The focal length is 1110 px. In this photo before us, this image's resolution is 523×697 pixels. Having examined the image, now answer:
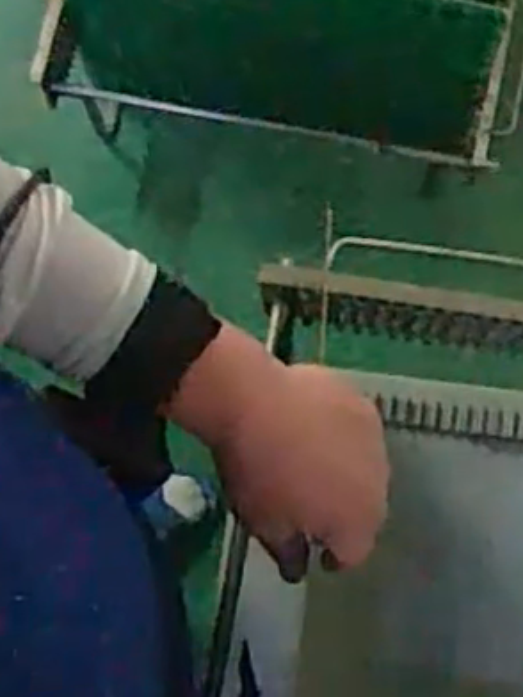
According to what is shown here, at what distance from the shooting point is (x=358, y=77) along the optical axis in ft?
4.623

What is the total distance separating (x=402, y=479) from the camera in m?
1.042

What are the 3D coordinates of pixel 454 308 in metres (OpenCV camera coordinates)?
(0.144, -0.030, 0.823)

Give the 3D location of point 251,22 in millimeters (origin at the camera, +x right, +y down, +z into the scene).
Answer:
(-12, -407, 1387)

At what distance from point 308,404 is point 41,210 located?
0.164 m

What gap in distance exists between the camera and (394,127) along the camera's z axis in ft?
4.776

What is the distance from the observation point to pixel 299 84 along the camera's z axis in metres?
1.454

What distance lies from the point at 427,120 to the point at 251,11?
26.0cm

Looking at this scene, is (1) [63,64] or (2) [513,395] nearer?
(2) [513,395]

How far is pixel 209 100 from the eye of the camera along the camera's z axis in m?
1.517

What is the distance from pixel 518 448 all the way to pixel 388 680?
244 millimetres

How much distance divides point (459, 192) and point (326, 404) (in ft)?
4.006

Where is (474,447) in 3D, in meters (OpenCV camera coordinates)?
(0.199, 0.092, 1.035)

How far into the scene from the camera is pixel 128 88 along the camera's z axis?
1.530m

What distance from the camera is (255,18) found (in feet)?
4.513

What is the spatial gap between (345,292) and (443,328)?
0.281ft

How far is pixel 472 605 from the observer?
102.6 cm

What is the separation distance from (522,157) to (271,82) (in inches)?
18.01

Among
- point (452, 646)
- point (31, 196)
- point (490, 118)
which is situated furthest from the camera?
point (490, 118)

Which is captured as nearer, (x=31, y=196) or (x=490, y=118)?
(x=31, y=196)

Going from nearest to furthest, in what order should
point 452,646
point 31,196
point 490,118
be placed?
1. point 31,196
2. point 452,646
3. point 490,118

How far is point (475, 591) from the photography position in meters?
1.027

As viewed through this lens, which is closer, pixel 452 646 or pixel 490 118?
pixel 452 646
